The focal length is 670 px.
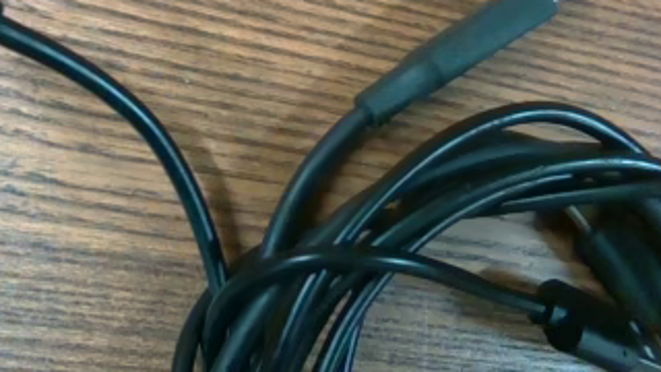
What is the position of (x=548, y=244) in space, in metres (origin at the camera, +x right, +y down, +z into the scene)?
(0.042, 0.012, 0.132)

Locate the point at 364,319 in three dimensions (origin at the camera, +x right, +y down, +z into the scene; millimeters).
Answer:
(6, 24, 122)

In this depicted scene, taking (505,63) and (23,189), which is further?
(505,63)

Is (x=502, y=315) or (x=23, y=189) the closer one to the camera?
(x=23, y=189)

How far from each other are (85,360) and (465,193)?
0.226 feet

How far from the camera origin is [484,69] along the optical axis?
131 mm

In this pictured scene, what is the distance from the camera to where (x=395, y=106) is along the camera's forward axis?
11.8 cm

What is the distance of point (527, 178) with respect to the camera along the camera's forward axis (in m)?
0.11

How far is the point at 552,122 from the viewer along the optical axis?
0.12 metres

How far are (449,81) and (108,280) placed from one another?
0.07 m

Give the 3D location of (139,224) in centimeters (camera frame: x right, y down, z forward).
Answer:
(-3.2, 0.6, 11.2)

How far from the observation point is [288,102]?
0.12 m

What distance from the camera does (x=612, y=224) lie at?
127 mm

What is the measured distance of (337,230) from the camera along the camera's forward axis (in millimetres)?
107

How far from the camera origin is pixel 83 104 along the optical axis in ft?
0.36

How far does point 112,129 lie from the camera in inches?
4.37

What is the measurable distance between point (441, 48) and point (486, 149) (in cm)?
1.9

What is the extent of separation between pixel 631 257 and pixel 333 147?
0.196 feet

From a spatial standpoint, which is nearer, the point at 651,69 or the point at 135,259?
the point at 135,259
